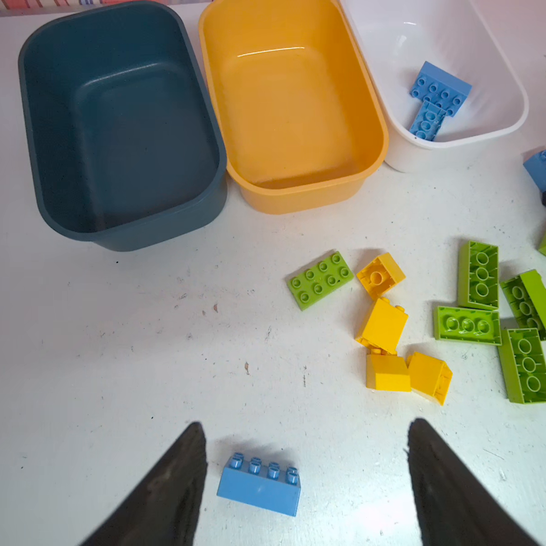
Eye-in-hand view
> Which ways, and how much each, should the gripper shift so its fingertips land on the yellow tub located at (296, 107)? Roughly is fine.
0 centimeters left, 8 centimeters up and 36 centimeters forward, relative to the hand.
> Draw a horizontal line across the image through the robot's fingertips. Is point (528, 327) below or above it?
Point (528, 327) appears above the robot's fingertips in the image.
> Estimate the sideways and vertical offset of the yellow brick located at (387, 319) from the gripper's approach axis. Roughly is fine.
The alignment correction needed for the yellow brick located at (387, 319) in the gripper's own frame is 8 centimeters right and 8 centimeters down.
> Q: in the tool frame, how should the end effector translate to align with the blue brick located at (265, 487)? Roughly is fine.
Correction is 3 centimeters left and 17 centimeters down.
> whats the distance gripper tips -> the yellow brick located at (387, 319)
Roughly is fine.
Close to 21 centimeters.
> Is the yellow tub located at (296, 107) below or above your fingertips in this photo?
The yellow tub located at (296, 107) appears above the fingertips in the photo.
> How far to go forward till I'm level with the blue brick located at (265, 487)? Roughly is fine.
The blue brick located at (265, 487): 8 centimeters.
